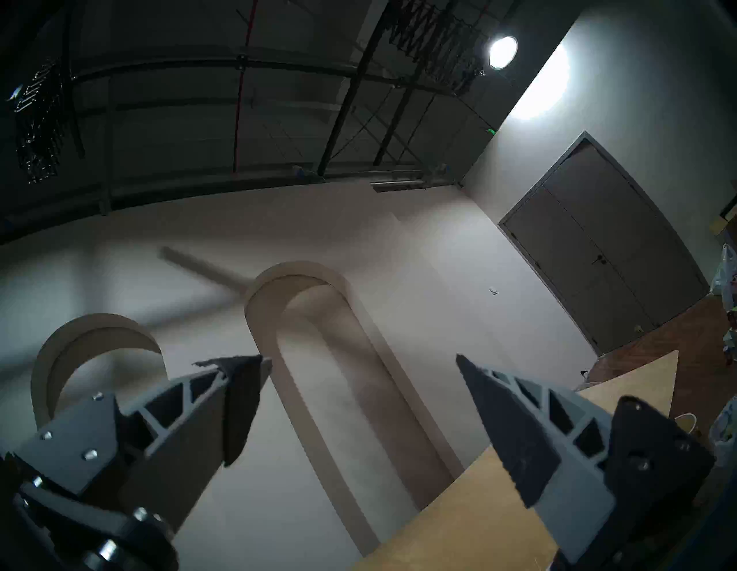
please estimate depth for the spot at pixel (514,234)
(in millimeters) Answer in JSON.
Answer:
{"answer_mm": 3539}
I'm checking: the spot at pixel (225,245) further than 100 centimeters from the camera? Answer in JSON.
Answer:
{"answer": true}
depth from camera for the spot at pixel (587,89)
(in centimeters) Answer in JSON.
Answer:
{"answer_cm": 238.0}
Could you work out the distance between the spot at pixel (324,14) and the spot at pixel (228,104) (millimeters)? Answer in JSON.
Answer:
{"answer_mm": 1403}
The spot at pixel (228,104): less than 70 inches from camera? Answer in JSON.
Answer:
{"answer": false}
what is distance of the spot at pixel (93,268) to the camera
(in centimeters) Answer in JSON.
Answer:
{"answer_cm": 146.3}
